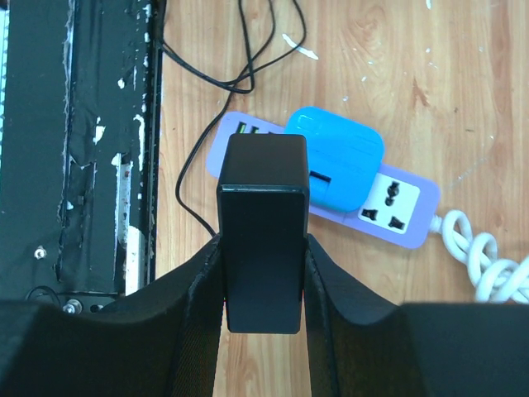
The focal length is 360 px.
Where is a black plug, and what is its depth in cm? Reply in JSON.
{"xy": [263, 231], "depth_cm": 11.8}
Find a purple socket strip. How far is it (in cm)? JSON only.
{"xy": [399, 207], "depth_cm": 23.9}
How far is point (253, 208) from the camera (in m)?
0.11
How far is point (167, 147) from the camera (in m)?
0.28
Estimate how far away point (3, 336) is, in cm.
3.3
